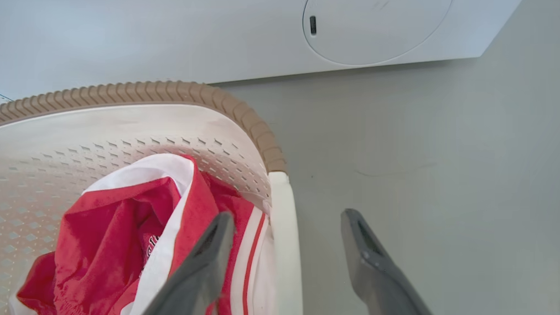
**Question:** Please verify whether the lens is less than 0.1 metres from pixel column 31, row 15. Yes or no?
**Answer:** no

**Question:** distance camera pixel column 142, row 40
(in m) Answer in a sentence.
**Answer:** The estimated depth of pixel column 142, row 40 from the camera is 0.231 metres.

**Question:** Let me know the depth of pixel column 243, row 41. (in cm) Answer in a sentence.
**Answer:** The camera sees pixel column 243, row 41 at a depth of 23.6 centimetres.

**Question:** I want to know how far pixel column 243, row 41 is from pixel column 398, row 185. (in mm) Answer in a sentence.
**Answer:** Pixel column 243, row 41 and pixel column 398, row 185 are 201 millimetres apart.

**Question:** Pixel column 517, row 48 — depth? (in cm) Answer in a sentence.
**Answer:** From the viewpoint of this photo, pixel column 517, row 48 is 28.6 centimetres away.

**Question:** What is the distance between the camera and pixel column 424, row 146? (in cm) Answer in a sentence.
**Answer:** The camera is separated from pixel column 424, row 146 by 27.8 centimetres.

